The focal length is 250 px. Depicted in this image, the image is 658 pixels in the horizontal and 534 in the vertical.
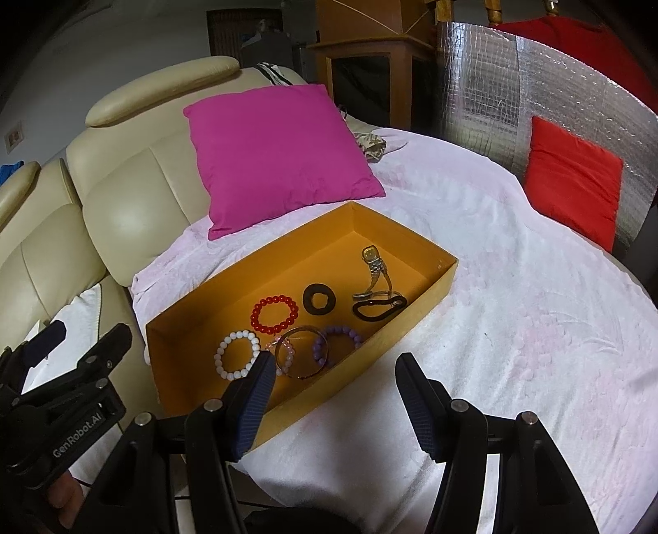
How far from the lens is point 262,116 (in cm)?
43.7

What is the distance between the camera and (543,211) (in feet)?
1.77

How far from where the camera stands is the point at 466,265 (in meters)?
0.36

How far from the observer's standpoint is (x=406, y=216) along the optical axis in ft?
1.50

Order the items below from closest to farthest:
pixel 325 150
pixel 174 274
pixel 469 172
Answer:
pixel 174 274, pixel 325 150, pixel 469 172

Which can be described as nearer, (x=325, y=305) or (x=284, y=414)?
(x=284, y=414)

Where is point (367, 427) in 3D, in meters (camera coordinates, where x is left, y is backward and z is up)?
(-0.034, -0.223, -0.137)

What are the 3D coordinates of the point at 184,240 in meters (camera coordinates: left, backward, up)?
(0.318, -0.466, 0.104)

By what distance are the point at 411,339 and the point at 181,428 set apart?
259mm

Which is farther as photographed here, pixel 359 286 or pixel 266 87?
pixel 266 87

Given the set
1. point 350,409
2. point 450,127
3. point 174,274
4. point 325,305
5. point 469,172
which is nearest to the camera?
point 350,409

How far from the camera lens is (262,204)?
457mm

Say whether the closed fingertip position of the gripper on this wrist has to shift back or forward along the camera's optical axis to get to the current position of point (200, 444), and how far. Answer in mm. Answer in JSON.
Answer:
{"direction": "back", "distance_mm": 75}

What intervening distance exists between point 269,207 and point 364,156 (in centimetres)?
26.0

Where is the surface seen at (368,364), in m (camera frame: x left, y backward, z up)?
(-0.038, -0.259, -0.080)

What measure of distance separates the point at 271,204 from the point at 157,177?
0.962ft

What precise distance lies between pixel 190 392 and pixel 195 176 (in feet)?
1.51

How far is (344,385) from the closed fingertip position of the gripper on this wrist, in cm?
13.6

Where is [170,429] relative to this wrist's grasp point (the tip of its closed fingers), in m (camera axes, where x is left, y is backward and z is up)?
(0.057, 0.066, -0.012)

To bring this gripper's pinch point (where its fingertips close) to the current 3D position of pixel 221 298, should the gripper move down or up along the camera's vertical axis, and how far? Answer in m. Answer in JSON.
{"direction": "up", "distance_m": 0.024}

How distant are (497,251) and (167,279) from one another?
2.033 feet

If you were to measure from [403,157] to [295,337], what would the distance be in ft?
1.78

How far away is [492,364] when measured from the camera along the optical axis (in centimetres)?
24.5

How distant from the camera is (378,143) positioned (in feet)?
1.79

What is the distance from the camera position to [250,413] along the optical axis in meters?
0.08

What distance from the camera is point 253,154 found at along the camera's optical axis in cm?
43.3
